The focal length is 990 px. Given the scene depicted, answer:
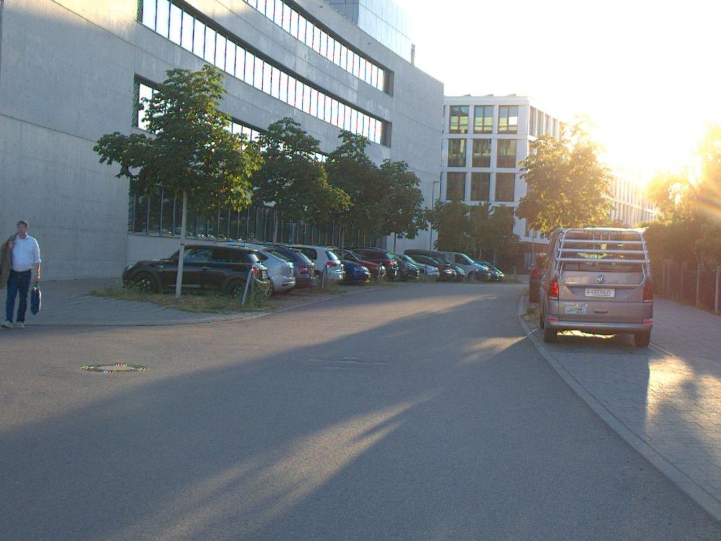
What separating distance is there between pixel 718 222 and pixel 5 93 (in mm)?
20456

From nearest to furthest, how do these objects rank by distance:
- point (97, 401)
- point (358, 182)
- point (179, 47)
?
point (97, 401) → point (179, 47) → point (358, 182)

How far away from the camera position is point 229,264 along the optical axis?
25.9 metres

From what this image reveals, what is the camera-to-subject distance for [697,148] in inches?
1379

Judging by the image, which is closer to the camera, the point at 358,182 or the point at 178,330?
the point at 178,330

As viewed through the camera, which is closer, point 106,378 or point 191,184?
point 106,378

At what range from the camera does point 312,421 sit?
30.1 ft

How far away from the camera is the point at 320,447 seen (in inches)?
310

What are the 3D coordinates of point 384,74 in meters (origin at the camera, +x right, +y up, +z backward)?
(1.72, 13.11, -69.72)

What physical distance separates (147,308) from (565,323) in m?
10.2

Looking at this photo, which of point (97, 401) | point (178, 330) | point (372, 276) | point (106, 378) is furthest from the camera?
point (372, 276)

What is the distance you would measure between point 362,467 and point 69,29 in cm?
2532

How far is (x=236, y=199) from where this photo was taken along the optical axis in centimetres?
2491

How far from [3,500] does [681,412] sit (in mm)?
6642

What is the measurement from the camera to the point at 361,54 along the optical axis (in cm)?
6478

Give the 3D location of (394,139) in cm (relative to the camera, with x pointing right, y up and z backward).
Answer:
(245, 901, -7138)

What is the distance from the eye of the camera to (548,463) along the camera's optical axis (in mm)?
7545

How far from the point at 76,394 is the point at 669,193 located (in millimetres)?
27797

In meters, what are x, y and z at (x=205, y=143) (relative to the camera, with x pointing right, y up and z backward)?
(-3.65, 2.85, -23.54)

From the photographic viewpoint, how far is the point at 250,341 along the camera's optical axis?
16.9 metres

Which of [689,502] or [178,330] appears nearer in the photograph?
[689,502]

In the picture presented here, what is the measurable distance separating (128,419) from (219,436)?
1.38 m

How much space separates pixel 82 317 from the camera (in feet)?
65.6
